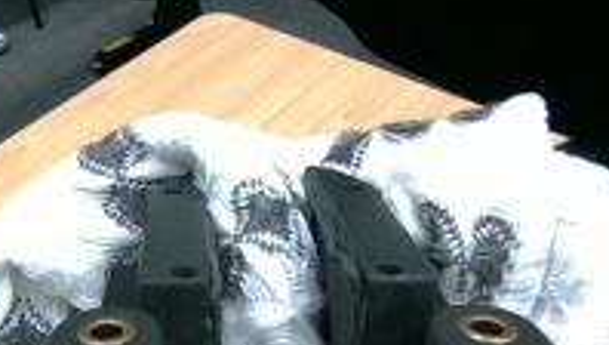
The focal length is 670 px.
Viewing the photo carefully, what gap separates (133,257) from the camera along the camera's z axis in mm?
96

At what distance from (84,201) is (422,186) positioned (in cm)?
5.2

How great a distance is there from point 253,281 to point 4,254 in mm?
36

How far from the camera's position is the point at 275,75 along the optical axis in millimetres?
575

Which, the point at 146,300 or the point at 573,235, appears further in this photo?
the point at 573,235

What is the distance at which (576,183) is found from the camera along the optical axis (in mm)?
112

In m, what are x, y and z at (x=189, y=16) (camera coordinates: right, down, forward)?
(-0.280, -0.369, 1.620)

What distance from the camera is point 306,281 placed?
96mm

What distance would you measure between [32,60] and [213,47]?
4.349ft

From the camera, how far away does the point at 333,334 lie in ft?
0.299

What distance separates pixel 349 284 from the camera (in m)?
0.087

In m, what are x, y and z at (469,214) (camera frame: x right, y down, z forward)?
(0.024, 0.006, 0.104)

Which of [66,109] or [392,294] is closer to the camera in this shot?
[392,294]

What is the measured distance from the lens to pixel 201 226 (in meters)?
0.090

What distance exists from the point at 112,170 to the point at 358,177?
4.0cm

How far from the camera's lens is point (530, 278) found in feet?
0.340

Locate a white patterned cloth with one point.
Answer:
(481, 207)

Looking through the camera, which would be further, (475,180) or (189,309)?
(475,180)
